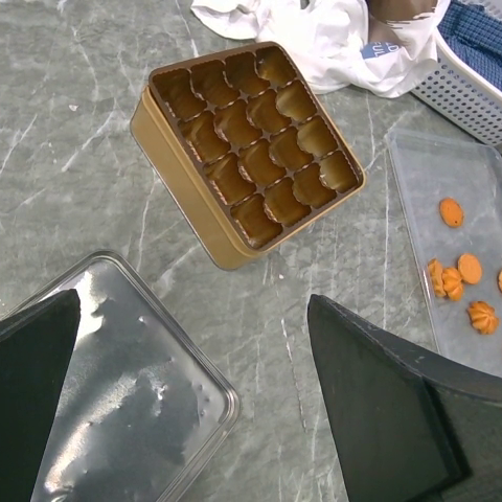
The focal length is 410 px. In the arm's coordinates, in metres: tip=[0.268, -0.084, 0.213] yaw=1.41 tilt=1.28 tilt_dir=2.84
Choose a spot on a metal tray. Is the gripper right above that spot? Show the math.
Metal tray: at (145, 410)
Where the gripper would land: (96, 358)
Error right in the picture ≈ 0.043 m
Error up in the picture ≈ -0.038 m
Picture right, in the arm's axes = (cos(yaw), sin(yaw)) = (cos(1.41), sin(1.41)) = (0.160, 0.987)
Picture up, in the arm's axes = (-sin(yaw), cos(yaw)) = (-0.987, 0.160)
Move = error right * picture right + error up * picture up = 0.043 * (0.160, 0.987) + (-0.038) * (-0.987, 0.160) = (0.044, 0.036) m
Target = tip + move = (0.268, -0.084) + (0.044, 0.036) = (0.312, -0.048) m
Length of the move = sqrt(0.044^2 + 0.036^2) = 0.057 m
Lined up (within 0.02 m)? 0.057 >= 0.02, so no
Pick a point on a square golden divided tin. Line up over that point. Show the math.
Square golden divided tin: at (232, 128)
Where the gripper would land: (96, 358)
Error right in the picture ≈ 0.097 m
Error up in the picture ≈ 0.216 m
Picture right, in the arm's axes = (cos(yaw), sin(yaw)) = (cos(1.41), sin(1.41)) = (0.160, 0.987)
Picture up, in the arm's axes = (-sin(yaw), cos(yaw)) = (-0.987, 0.160)
Move = error right * picture right + error up * picture up = 0.097 * (0.160, 0.987) + 0.216 * (-0.987, 0.160) = (-0.198, 0.130) m
Target = tip + move = (0.268, -0.084) + (-0.198, 0.130) = (0.070, 0.046) m
Length of the move = sqrt((-0.198)^2 + 0.130^2) = 0.237 m
Lined up already (within 0.02 m)? 0.237 >= 0.02, so no
